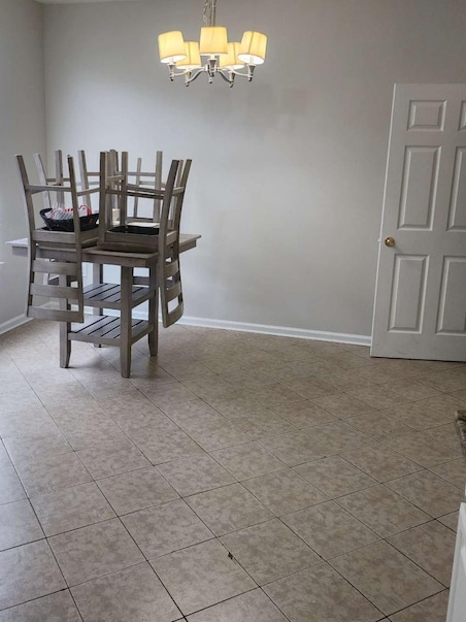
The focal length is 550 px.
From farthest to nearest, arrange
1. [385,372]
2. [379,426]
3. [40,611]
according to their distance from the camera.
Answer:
[385,372]
[379,426]
[40,611]

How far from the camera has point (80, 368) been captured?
154 inches

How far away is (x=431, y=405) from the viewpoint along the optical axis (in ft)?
11.8

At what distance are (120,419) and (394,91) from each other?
9.53ft

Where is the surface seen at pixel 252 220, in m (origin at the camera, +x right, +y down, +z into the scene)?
(0.16, -0.76, 4.60)

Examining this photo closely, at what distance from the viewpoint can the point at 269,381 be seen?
386 centimetres

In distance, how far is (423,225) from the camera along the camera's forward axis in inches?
160

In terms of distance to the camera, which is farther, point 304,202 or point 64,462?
point 304,202

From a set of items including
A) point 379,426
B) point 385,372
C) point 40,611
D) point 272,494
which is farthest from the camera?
point 385,372

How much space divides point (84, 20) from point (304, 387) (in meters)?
3.54

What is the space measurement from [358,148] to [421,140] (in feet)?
1.69

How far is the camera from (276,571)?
2128 millimetres

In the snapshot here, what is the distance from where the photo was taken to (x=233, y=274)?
15.6 ft

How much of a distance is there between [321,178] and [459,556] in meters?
3.47

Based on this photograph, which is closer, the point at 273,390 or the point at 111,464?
the point at 111,464

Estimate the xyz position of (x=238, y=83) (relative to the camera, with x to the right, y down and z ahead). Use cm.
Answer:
(5, -184, 435)

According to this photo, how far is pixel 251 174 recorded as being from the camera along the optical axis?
4.51 metres

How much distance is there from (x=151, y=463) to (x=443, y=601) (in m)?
1.38

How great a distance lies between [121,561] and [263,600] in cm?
54

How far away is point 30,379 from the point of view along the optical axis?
368 cm

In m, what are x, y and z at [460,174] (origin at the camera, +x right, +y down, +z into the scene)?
(1.60, -0.97, 3.95)

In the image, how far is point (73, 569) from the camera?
81.4 inches

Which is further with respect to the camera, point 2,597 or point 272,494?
point 272,494
